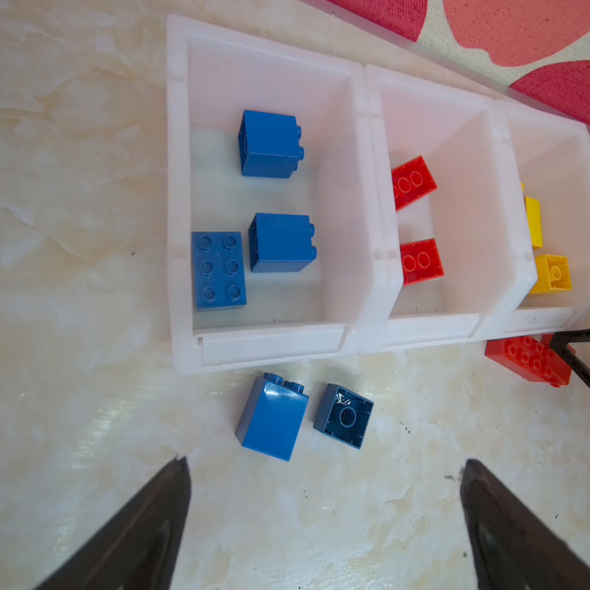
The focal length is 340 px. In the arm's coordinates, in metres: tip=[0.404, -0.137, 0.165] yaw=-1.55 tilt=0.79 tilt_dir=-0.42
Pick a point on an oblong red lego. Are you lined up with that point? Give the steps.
Oblong red lego: pixel (526, 358)
Spot straight below the gripper: (248, 418)
Offset right in the picture ~ 0.255 m
Offset up in the picture ~ 0.035 m
Picture right, in the arm's axes = (cos(yaw), sin(yaw)) = (cos(-1.55), sin(-1.55)) = (0.021, -1.000)
Picture up, in the arm's axes = (-sin(yaw), cos(yaw)) = (1.000, 0.021)
Move = offset right * picture right + offset up * picture up = 0.255 * (0.021, -1.000) + 0.035 * (1.000, 0.021) = (0.040, -0.254) m
New position = tip + move = (0.404, -0.137) + (0.040, -0.254) = (0.444, -0.391) m
Distance to move = sqrt(0.040**2 + (-0.254)**2) = 0.257 m
Lined up (within 0.02 m)? 0.257 >= 0.02, so no
